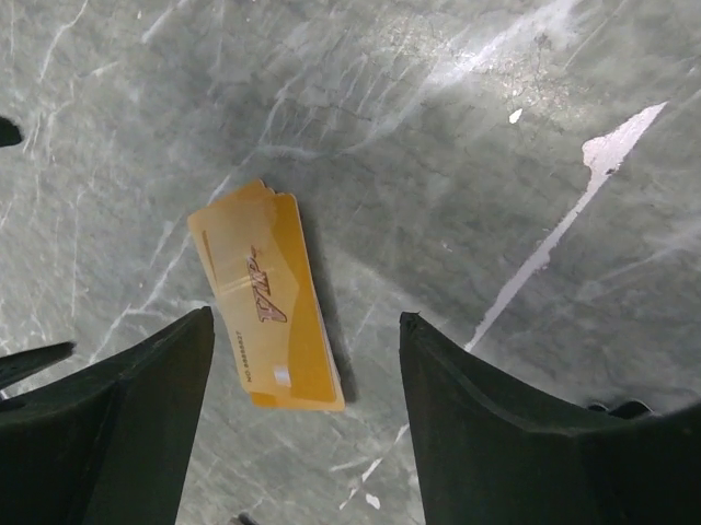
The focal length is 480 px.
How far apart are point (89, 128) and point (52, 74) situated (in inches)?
1.70

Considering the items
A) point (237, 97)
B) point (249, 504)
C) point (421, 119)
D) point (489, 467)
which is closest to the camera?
point (489, 467)

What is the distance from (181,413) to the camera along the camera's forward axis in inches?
4.41

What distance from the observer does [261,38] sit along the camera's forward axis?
177 mm

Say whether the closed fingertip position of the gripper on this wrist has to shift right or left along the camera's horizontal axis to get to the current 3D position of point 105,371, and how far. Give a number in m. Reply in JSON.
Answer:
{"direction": "left", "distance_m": 0.033}

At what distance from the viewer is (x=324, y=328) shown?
7.42 inches

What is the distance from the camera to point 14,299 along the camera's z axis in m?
0.362

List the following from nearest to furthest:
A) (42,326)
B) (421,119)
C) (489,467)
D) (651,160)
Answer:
1. (489,467)
2. (651,160)
3. (421,119)
4. (42,326)

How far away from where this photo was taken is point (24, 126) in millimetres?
288

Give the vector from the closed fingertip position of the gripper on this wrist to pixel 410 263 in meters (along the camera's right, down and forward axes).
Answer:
(0.035, -0.018, 0.019)

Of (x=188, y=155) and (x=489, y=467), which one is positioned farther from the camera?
(x=188, y=155)

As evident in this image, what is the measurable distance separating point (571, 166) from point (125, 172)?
0.691 feet

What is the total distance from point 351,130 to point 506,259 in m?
0.068

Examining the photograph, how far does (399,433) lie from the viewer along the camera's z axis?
188 mm

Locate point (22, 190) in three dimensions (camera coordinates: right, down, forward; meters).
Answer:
(-0.226, -0.049, 0.311)

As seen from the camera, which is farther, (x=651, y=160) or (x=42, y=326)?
(x=42, y=326)

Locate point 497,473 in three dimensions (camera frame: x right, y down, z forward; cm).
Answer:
(1.9, 2.8, 6.4)

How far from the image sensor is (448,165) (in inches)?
5.97

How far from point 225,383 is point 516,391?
0.607 feet

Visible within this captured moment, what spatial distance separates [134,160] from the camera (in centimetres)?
23.6

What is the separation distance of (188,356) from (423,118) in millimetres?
100

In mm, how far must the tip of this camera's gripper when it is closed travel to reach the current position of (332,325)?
45

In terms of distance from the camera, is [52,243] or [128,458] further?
[52,243]

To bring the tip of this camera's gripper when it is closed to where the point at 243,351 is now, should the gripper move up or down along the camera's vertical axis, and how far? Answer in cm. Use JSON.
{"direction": "down", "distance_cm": 2.3}

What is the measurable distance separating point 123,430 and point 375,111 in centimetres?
12.3

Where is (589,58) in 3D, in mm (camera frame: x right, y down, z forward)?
(62, -53, 125)

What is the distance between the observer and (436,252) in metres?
0.161
